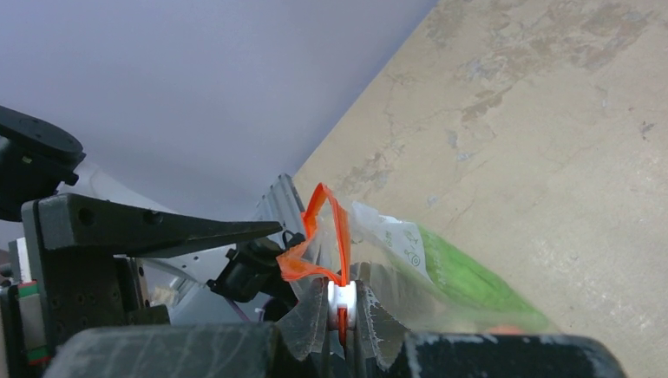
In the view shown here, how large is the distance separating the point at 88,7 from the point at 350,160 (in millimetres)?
464

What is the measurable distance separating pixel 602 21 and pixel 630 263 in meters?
0.291

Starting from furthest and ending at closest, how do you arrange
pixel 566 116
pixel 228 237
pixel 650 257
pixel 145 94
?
pixel 145 94, pixel 566 116, pixel 650 257, pixel 228 237

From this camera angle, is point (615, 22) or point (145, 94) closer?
point (615, 22)

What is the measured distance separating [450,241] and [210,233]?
309mm

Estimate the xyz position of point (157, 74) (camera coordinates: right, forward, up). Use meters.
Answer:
(-0.298, 0.648, 0.194)

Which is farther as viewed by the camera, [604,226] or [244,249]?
[244,249]

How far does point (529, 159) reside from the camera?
407 millimetres

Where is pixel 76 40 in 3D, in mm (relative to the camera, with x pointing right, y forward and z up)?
(-395, 591, 228)

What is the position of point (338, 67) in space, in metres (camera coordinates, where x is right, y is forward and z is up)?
(0.010, 0.734, 0.236)

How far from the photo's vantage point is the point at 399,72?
0.683 metres

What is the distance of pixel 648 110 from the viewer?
33.8cm

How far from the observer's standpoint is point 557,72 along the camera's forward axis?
0.432m

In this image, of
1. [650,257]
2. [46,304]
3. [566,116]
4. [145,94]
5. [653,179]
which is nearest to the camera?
[46,304]

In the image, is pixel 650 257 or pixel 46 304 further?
pixel 650 257

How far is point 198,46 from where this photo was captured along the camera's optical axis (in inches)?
25.41

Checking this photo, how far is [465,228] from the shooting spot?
1.403 ft

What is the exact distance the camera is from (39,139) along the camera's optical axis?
37.4 cm

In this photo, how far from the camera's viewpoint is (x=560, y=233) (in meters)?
0.347

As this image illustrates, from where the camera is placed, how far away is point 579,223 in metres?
0.337

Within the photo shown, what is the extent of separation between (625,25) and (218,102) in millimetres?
613

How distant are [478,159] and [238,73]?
1.484 feet

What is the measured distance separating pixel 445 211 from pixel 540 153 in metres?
0.126
